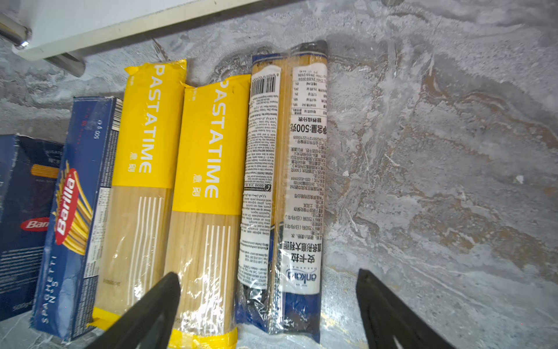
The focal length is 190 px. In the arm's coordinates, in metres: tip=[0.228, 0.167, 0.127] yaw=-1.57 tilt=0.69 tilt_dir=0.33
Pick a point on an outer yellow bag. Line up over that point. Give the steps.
Outer yellow bag: pixel (134, 246)
Spot straight below the gripper: (288, 246)
Error right in the picture ≈ -0.169 m
Error up in the picture ≈ -0.005 m
Picture right, in the arm's axes = (cos(yaw), sin(yaw)) = (cos(-1.57), sin(-1.57)) = (0.001, -1.000)
Picture up, in the arm's axes = (-sin(yaw), cos(yaw)) = (1.000, 0.001)
Move = error right × picture right + error up × picture up = -0.169 × (0.001, -1.000) + (-0.005) × (1.000, 0.001) = (-0.005, 0.169) m
Goal = tip + move = (0.228, 0.167) + (-0.005, 0.169) = (0.223, 0.336) m
Distance to move = √((-0.005)² + 0.169²) = 0.169 m
Lined up before the move (within 0.02 m)? 0.169 ≥ 0.02, so no
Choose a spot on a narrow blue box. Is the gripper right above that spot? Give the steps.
Narrow blue box: pixel (66, 285)
Spot straight below the gripper: (288, 246)
Error right in the picture ≈ -0.243 m
Error up in the picture ≈ -0.045 m
Picture right, in the arm's axes = (cos(yaw), sin(yaw)) = (cos(-1.57), sin(-1.57)) = (0.001, -1.000)
Picture up, in the arm's axes = (-sin(yaw), cos(yaw)) = (1.000, 0.001)
Move = error right × picture right + error up × picture up = -0.243 × (0.001, -1.000) + (-0.045) × (1.000, 0.001) = (-0.045, 0.243) m
Goal = tip + move = (0.228, 0.167) + (-0.045, 0.243) = (0.183, 0.410) m
Distance to move = √((-0.045)² + 0.243²) = 0.247 m
Lined up (within 0.02 m)? 0.247 ≥ 0.02, so no
